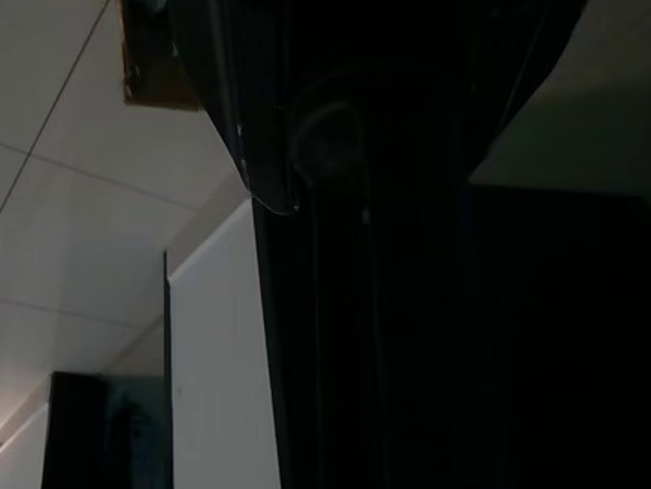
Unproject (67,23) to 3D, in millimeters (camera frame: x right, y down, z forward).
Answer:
(-381, -326, 870)

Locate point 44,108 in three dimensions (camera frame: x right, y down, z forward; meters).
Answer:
(-0.474, -0.228, 0.981)

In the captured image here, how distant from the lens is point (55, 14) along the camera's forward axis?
0.857 metres

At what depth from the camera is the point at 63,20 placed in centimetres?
86.5

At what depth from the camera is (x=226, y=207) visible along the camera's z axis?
1174 mm

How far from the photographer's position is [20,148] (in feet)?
3.419

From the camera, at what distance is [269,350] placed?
0.955 m

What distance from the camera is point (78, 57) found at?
3.002 ft

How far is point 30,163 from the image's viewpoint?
1.076 meters

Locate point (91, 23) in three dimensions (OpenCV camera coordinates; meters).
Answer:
(-0.348, -0.328, 0.877)

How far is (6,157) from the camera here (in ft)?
3.464

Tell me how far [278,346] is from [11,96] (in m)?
0.596

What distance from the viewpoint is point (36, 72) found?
0.923m
